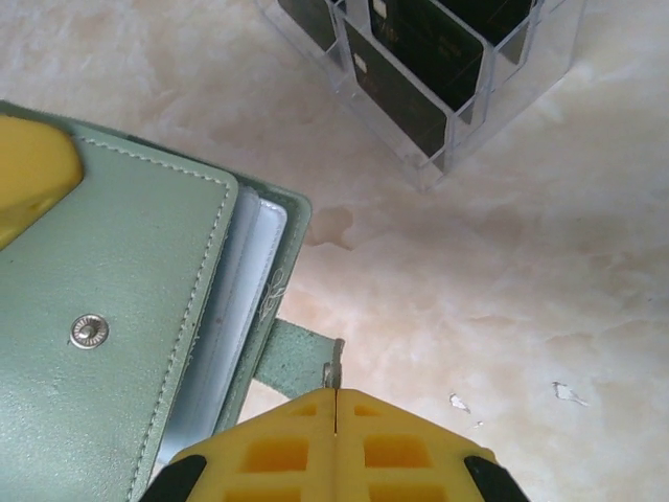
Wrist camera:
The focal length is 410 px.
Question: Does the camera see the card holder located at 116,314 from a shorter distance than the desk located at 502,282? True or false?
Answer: true

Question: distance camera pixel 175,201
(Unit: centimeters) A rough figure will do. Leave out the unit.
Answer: 11

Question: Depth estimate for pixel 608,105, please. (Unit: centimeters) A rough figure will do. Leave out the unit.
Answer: 21

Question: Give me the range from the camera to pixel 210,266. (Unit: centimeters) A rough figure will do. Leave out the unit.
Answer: 11

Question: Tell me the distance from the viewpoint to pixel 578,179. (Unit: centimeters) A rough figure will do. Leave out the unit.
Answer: 21

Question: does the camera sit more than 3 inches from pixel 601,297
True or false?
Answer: true

